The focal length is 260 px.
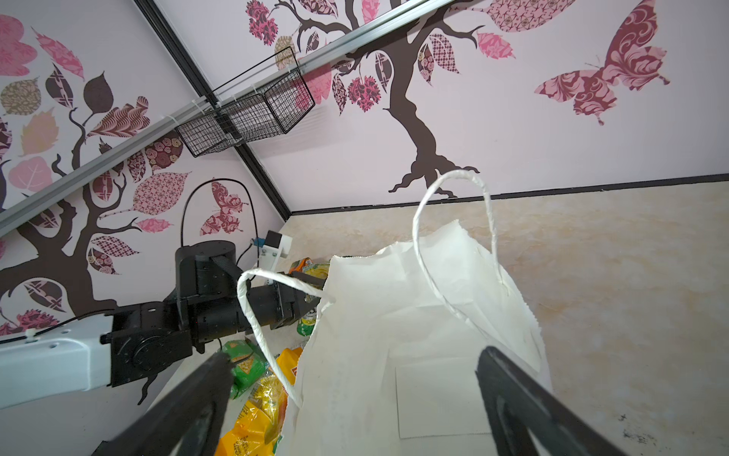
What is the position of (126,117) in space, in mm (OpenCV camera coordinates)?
(-572, -233, 641)

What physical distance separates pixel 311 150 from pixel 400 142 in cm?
28.7

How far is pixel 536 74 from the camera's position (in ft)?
1.62

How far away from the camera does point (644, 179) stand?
52.0 centimetres

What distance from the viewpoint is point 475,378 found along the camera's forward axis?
0.22 m

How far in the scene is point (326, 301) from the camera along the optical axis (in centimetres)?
24.9

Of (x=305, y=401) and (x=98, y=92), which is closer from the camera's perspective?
(x=305, y=401)

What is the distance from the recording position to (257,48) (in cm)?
65.6

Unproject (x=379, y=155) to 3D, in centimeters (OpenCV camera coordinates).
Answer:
(7.1, -16.5, 73.5)

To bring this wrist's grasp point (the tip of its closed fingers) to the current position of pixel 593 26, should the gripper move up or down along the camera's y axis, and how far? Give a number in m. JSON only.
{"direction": "up", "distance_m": 0.348}

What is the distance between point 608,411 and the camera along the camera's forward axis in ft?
0.99

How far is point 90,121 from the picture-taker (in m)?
0.58

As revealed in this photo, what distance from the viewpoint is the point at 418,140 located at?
2.186 ft

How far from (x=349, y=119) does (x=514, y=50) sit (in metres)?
0.39

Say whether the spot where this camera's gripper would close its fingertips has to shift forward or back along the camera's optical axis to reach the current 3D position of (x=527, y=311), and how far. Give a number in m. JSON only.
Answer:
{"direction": "forward", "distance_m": 0.080}

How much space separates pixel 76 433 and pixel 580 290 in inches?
40.03

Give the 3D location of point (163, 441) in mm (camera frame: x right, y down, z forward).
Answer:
(-47, 52, 63)

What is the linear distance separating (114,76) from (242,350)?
0.69 metres

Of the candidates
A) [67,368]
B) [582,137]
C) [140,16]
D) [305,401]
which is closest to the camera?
[305,401]

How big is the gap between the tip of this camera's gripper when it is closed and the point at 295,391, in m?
0.13

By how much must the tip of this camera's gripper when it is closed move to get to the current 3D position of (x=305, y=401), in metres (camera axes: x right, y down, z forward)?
(-0.037, 0.083, 0.103)

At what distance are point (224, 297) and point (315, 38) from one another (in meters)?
0.56

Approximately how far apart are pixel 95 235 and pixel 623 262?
104.3 centimetres

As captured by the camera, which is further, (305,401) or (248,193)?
(248,193)

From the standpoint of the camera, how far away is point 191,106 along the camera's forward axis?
74.7 cm

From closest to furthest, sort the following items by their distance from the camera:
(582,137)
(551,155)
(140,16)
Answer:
(582,137), (551,155), (140,16)

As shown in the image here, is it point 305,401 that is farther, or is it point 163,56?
point 163,56
